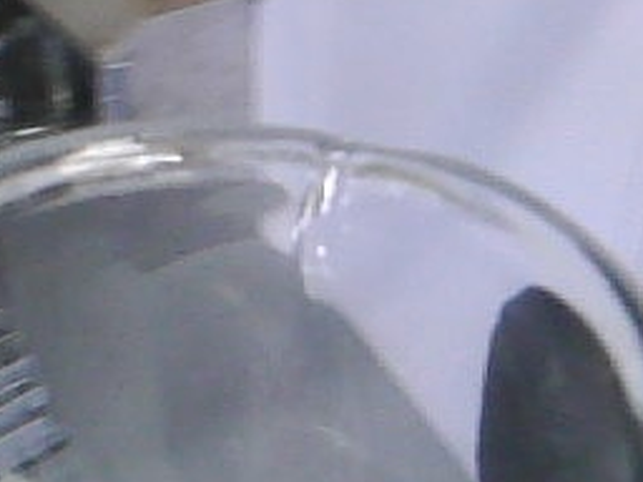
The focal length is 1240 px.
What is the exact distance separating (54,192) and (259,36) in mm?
1360

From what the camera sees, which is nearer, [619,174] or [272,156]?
[272,156]

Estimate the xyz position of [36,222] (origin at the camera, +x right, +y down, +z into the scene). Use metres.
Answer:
(-0.025, -0.002, 0.110)

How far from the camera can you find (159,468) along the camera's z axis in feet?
0.389

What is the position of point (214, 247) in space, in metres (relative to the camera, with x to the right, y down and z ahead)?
(-0.010, 0.001, 0.119)

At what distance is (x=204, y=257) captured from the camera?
12.0 cm

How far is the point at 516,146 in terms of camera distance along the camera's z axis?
1.105 m

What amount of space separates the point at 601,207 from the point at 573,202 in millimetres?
28

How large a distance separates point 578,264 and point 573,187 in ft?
3.185

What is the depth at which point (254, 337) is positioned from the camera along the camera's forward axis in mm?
126

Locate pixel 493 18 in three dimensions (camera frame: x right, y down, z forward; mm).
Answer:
(147, -190, 1057)

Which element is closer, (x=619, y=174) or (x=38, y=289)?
(x=38, y=289)

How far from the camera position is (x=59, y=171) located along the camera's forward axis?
0.110 m

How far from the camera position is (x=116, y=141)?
0.372 ft

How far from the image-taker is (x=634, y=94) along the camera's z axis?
0.945m

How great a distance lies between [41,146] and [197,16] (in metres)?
1.289

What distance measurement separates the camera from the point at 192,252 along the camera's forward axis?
11.9cm

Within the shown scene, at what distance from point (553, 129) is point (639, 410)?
38.32 inches

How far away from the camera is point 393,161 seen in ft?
0.374

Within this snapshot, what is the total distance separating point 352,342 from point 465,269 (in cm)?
1.6
